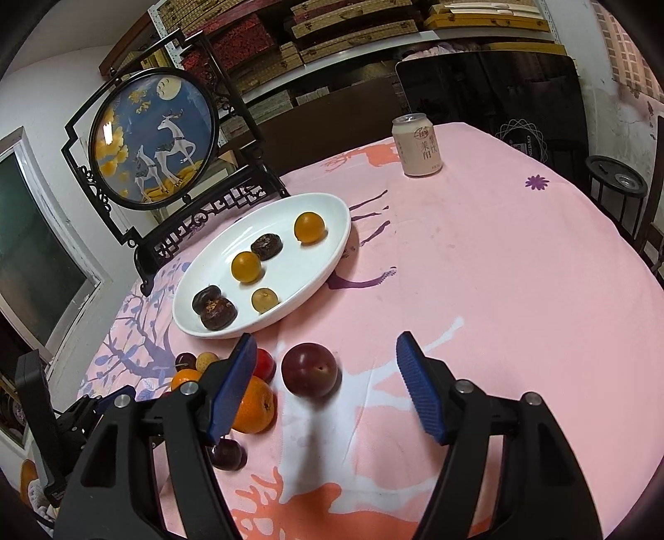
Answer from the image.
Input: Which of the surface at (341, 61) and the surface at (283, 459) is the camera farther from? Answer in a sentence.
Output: The surface at (341, 61) lies farther out.
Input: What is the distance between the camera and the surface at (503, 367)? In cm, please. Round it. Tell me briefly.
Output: Maybe 13cm.
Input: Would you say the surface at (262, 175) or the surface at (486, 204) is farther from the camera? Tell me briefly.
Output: Probably the surface at (262, 175).
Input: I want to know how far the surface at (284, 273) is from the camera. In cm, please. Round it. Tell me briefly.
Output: Around 29cm.
